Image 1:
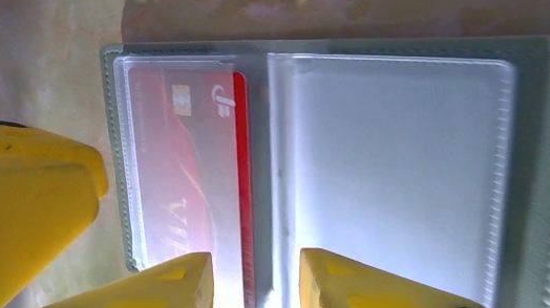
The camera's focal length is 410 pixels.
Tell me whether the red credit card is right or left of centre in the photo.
left
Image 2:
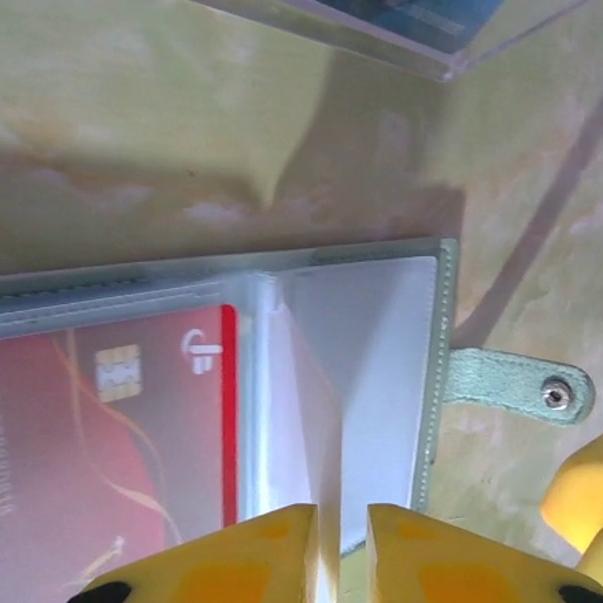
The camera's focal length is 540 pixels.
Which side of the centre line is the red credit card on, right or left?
left
